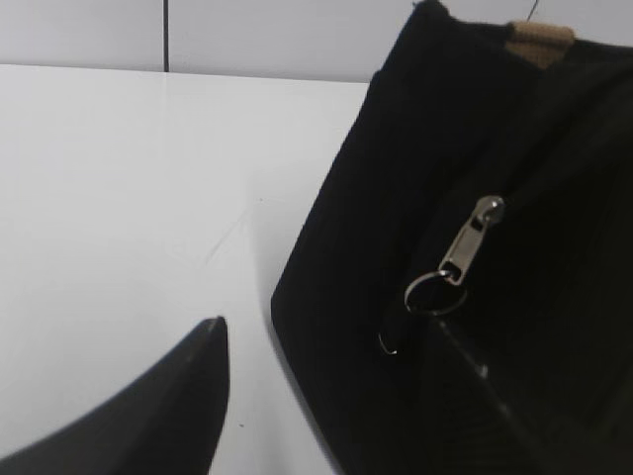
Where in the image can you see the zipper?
(473, 238)

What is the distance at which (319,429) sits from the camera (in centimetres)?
24.0

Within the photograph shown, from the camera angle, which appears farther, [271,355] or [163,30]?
[163,30]

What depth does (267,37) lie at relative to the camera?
49.4 centimetres

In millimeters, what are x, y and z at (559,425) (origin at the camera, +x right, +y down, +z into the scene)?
(37, 31, 75)

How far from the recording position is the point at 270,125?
0.445m

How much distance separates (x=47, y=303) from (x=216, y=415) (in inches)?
7.69

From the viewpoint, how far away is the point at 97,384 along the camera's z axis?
0.232 meters

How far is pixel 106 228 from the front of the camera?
308 mm

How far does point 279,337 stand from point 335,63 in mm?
357

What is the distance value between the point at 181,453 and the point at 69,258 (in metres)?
0.235

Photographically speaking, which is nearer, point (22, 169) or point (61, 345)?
point (61, 345)

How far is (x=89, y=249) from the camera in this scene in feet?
0.959

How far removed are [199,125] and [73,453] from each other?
382 mm

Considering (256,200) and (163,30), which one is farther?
(163,30)

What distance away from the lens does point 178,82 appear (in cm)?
46.8

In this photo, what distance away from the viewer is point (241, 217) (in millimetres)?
345

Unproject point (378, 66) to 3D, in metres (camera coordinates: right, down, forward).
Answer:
(0.067, -0.174, 0.545)
